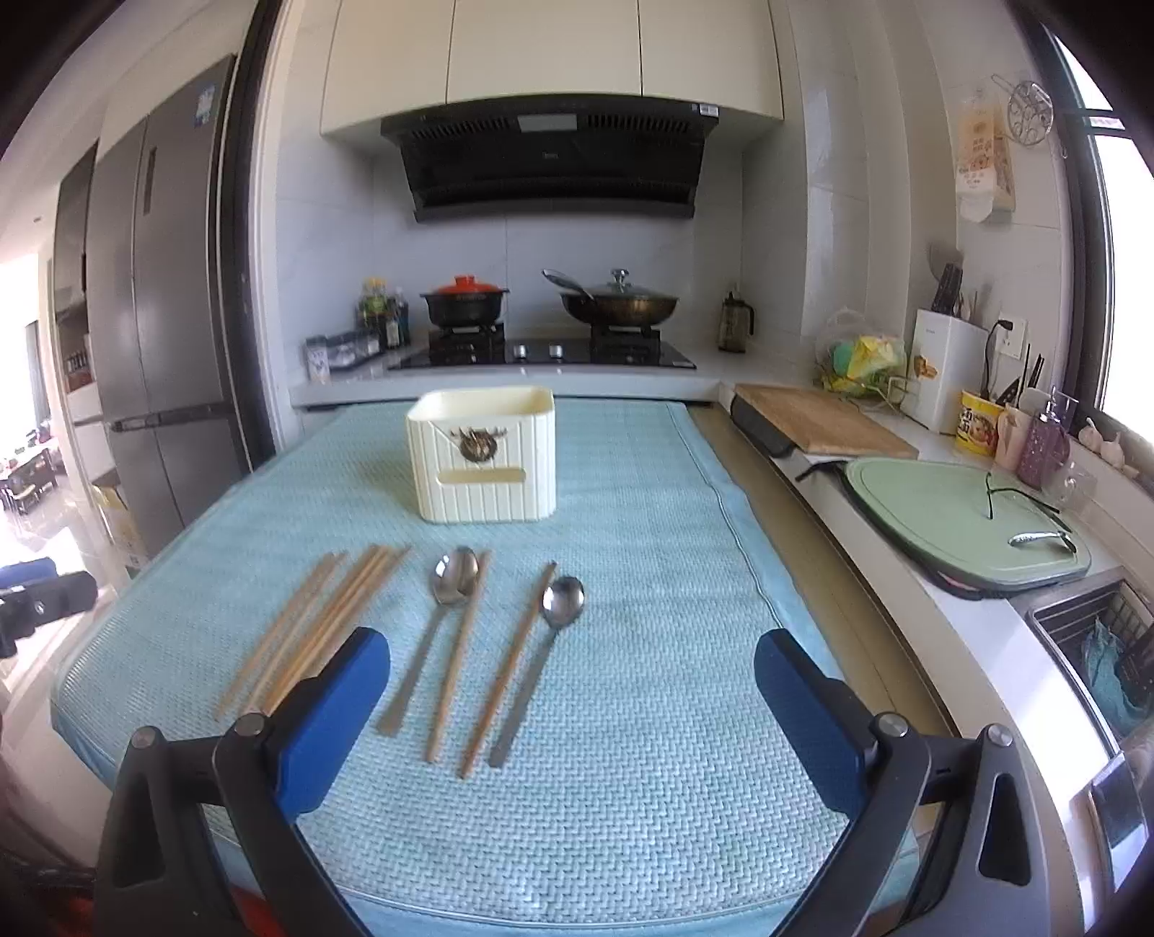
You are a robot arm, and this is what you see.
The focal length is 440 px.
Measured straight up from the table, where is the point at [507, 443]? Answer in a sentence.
It's 0.094 m up.
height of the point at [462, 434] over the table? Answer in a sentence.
It's 0.106 m up.
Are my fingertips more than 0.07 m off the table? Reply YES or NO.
YES.
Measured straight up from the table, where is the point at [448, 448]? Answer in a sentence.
Its height is 0.091 m.
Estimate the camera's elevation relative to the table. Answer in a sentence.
It's 0.259 m up.
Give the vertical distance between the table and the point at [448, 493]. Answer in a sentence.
Its height is 0.038 m.
